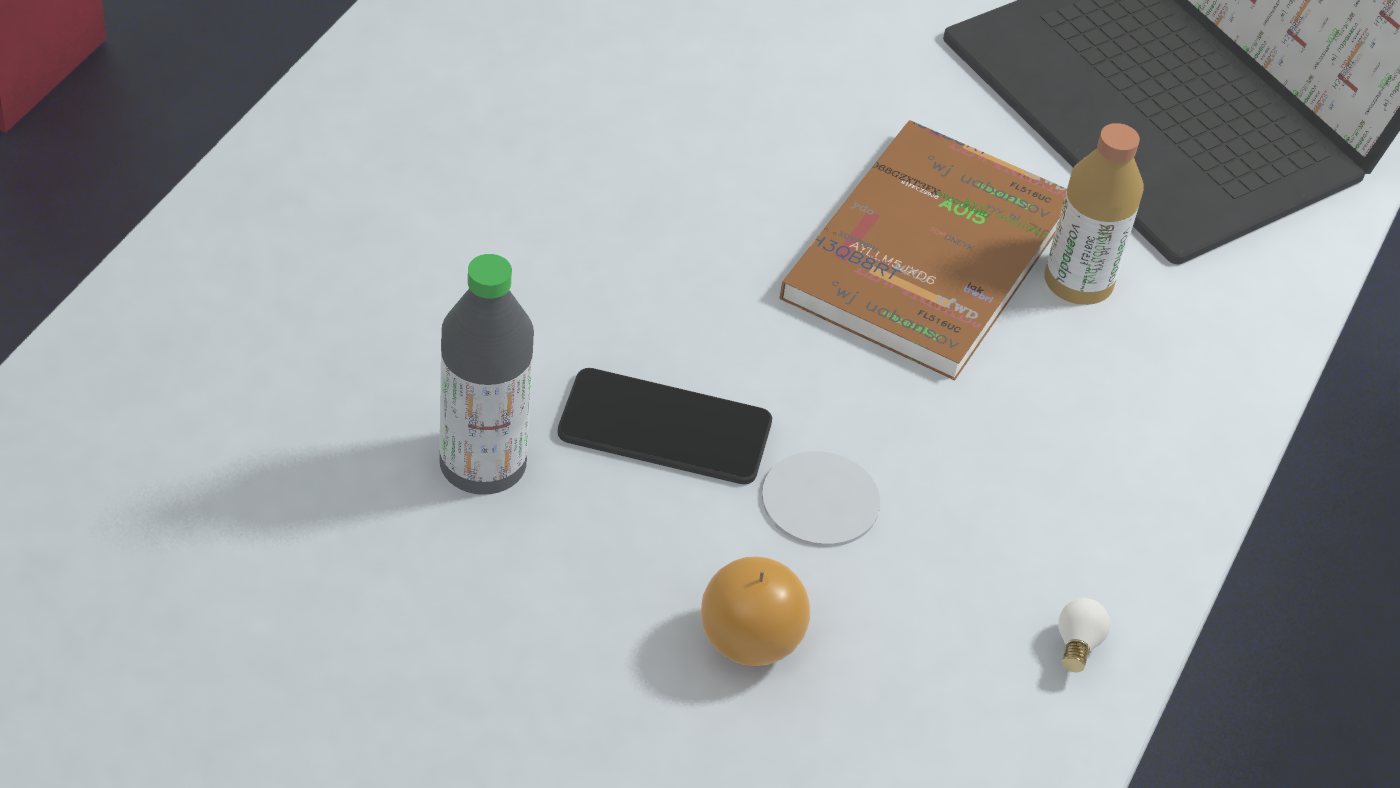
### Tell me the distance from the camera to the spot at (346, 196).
2.05 m

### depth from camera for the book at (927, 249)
2.03 m

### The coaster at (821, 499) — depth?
1.87 m

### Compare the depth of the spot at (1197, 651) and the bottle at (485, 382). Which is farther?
the spot at (1197, 651)

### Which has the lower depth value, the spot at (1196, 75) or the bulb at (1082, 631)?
the bulb at (1082, 631)

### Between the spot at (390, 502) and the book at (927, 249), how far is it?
0.49 m

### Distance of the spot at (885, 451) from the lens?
1.92 m

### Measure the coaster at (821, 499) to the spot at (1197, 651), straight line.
0.96 m

